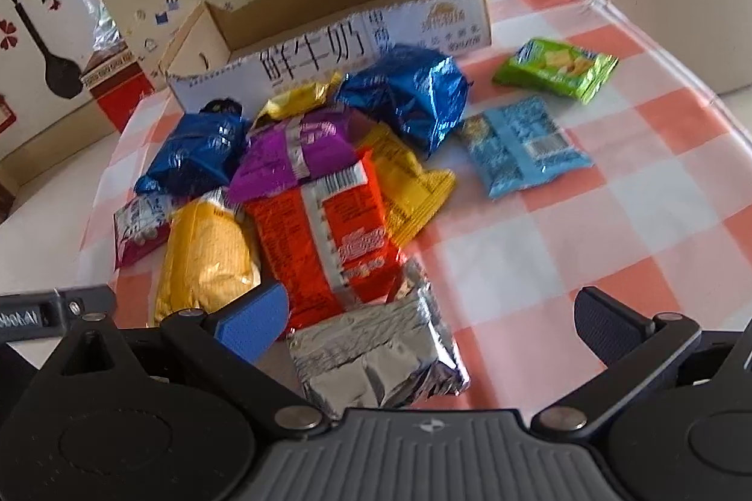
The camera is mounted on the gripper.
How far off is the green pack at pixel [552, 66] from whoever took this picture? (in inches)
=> 13.1 inches
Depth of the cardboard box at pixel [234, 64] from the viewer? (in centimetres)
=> 33.3 centimetres
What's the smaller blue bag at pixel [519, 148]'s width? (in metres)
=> 0.062 metres
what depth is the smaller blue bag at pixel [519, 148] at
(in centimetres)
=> 27.9 centimetres
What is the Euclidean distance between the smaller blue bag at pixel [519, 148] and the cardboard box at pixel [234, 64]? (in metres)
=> 0.235 metres
